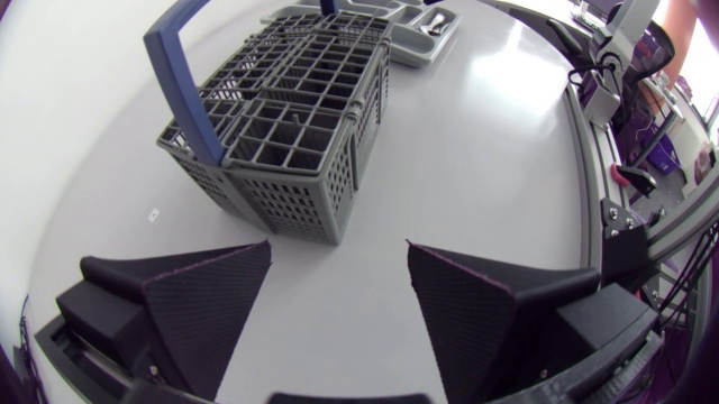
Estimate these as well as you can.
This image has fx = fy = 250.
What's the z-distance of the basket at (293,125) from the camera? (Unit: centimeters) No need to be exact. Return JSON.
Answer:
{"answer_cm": 15}
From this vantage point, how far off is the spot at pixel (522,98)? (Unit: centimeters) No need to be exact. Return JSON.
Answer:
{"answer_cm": 34}
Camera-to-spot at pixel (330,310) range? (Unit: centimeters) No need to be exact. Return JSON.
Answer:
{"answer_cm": 20}
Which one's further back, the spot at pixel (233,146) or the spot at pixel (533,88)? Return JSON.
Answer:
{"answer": "spot at pixel (533,88)"}
